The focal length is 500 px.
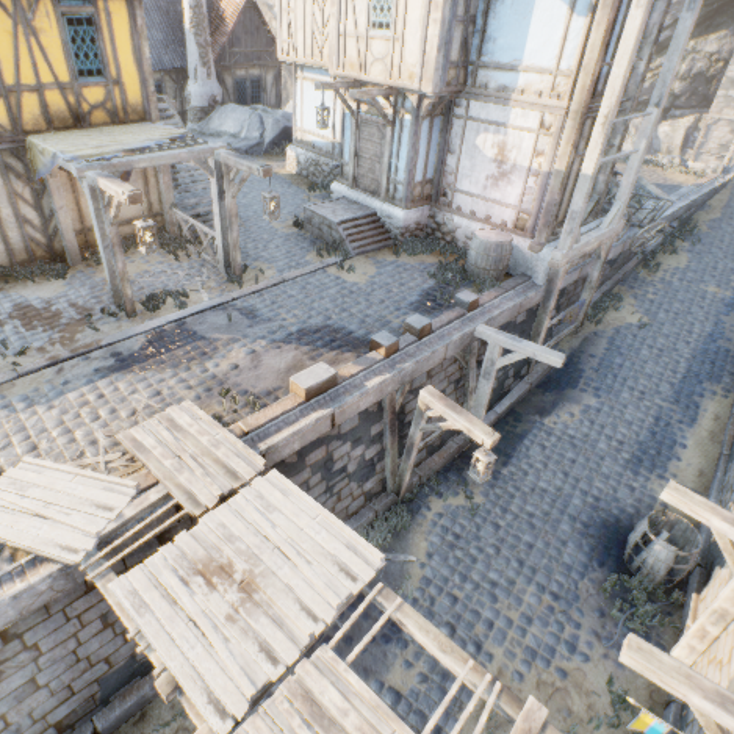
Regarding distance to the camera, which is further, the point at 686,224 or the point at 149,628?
the point at 686,224

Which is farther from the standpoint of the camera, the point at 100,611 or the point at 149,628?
the point at 100,611

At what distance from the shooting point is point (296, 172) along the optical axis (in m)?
19.6

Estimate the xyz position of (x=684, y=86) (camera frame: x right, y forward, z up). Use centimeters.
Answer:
(2290, 3752, 2044)

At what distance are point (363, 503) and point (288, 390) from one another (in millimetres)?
3167

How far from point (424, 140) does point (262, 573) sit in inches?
451

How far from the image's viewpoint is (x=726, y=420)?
1341 centimetres

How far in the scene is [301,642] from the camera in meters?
5.24

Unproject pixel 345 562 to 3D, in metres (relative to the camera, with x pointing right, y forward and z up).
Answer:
(-0.29, 5.97, -2.28)

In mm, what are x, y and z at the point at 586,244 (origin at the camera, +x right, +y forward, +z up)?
(5352, 12734, 3045)

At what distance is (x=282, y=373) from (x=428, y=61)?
26.7 feet

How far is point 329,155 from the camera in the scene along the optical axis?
17919 mm

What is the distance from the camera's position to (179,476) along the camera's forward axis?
6763 millimetres

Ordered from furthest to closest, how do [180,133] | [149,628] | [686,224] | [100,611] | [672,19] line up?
[672,19] > [686,224] > [180,133] > [100,611] > [149,628]

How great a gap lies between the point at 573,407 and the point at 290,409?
28.5ft

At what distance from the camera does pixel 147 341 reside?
9649 millimetres

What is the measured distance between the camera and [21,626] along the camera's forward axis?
5912mm

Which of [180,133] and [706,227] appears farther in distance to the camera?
[706,227]

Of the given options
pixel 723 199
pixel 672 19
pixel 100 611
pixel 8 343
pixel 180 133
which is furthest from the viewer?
pixel 672 19

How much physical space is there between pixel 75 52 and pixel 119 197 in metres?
5.16

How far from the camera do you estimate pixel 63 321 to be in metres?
9.99

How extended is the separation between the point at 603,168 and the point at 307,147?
10.5m

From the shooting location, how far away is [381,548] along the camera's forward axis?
10.2m
